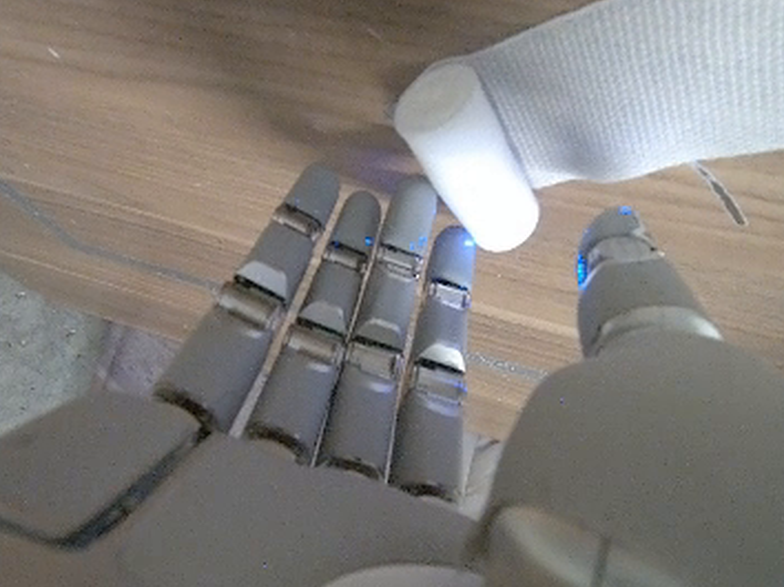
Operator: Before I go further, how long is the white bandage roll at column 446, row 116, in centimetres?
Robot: 5.5 centimetres
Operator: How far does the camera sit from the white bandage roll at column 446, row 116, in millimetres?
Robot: 125 millimetres
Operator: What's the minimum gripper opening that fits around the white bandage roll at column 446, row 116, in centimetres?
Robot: 2.3 centimetres
